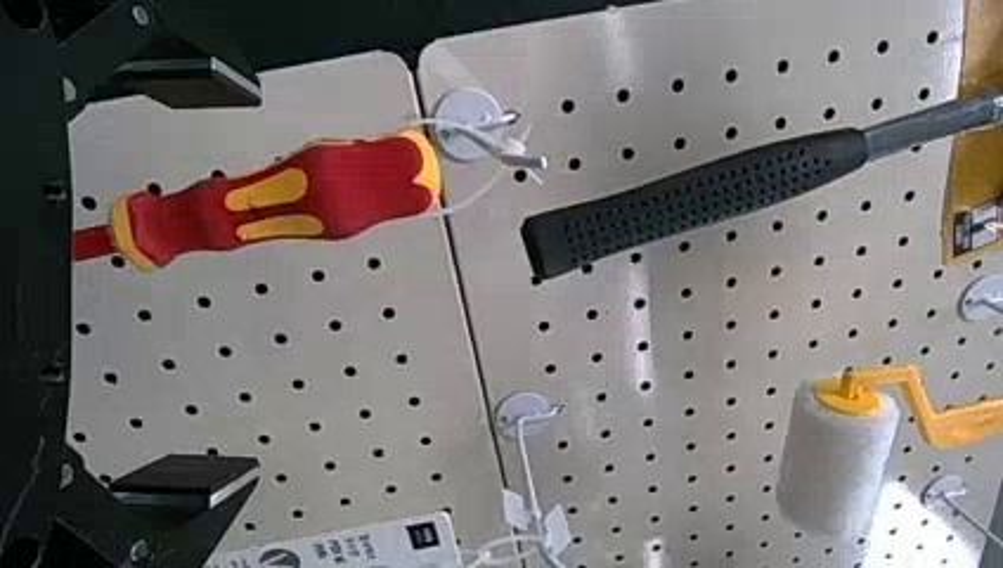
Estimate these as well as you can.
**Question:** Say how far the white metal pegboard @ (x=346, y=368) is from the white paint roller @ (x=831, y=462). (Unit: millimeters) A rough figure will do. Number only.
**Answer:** 244

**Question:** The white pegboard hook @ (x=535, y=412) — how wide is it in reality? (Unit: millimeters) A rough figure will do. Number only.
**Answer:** 37

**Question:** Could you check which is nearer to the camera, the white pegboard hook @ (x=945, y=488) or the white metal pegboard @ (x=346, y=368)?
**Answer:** white metal pegboard

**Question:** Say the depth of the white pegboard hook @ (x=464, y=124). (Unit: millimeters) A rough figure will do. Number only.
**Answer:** 245

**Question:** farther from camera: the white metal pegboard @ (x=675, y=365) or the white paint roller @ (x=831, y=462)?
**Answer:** white metal pegboard

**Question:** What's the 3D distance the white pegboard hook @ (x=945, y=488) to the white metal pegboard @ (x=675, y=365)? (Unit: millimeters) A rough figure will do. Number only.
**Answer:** 291

